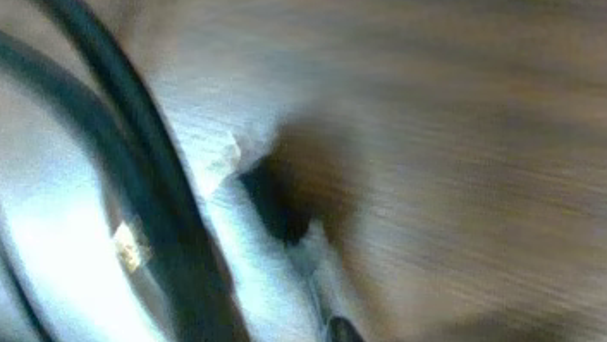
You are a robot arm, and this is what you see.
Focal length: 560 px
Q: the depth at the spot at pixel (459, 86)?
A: 106mm
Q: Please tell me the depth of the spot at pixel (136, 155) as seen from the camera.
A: 158mm
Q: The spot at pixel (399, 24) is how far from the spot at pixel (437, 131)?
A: 22mm
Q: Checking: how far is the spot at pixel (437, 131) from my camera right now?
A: 110mm
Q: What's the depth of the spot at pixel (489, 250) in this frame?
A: 111mm
